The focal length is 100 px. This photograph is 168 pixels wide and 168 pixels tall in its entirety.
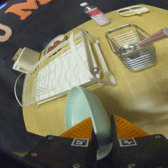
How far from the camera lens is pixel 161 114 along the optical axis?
0.562ft

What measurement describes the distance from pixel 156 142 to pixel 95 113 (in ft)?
0.252

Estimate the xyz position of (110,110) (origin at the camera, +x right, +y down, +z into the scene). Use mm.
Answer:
(68, 80, 254)

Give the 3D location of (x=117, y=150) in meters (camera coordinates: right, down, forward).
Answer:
(0.023, 0.060, 0.061)

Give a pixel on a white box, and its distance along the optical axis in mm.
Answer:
[26, 59], 603 mm

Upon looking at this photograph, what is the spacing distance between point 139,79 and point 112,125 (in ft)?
0.559

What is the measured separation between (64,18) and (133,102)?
0.694m

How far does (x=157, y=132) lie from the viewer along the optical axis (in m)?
0.162

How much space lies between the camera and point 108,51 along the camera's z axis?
32.2cm

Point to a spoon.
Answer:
(156, 37)

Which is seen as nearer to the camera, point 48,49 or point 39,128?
point 39,128

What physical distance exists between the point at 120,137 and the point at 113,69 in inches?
9.42

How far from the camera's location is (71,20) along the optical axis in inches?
22.39

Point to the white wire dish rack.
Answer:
(64, 69)

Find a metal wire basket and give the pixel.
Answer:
(131, 47)

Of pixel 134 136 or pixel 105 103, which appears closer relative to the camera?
pixel 134 136

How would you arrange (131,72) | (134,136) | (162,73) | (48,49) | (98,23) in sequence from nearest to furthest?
(134,136), (162,73), (131,72), (98,23), (48,49)

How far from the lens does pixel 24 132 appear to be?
2.423ft

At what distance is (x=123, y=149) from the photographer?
0.059m

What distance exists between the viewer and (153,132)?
0.169 meters

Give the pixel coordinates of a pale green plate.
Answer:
(85, 109)

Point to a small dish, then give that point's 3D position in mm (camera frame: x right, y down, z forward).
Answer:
[53, 44], at (-197, -275, 585)

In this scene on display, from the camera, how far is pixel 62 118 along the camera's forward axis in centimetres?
34.6
